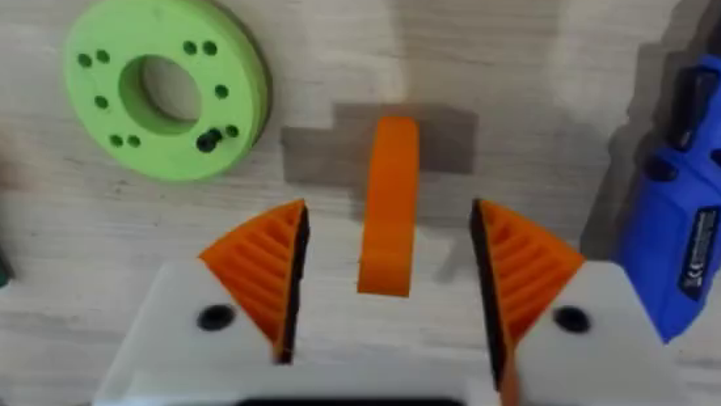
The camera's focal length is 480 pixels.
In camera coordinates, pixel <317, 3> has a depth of 21.1 centimetres.
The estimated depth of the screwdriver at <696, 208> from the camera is 20.0 centimetres.
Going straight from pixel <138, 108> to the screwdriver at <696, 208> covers 25.7 centimetres.
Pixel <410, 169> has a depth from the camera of 18.6 centimetres.
